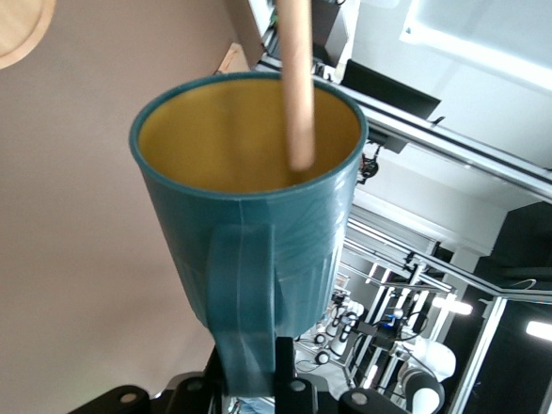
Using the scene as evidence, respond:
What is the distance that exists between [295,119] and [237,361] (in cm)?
8.8

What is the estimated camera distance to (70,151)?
39.3 cm

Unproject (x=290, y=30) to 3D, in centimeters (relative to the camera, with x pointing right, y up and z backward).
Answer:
(0.4, 5.6, -11.6)

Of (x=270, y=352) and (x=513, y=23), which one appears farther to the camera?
(x=513, y=23)

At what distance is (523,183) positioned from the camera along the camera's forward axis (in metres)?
0.671

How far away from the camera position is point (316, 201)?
0.109 metres

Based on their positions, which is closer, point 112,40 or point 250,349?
point 250,349

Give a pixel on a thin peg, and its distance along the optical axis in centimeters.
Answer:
[295, 73], 12.5 centimeters

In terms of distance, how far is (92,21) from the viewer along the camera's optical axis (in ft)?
1.151

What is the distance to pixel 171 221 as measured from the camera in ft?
0.378

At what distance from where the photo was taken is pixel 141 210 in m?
0.586

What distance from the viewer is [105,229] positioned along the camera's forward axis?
1.690 ft

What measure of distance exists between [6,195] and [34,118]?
7.8cm

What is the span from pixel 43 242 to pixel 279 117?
376 millimetres

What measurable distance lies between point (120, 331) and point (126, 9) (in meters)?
0.574

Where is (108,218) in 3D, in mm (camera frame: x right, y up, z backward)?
(-235, -17, -510)

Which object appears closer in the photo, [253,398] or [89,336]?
[253,398]

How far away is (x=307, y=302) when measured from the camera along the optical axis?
14.5 cm
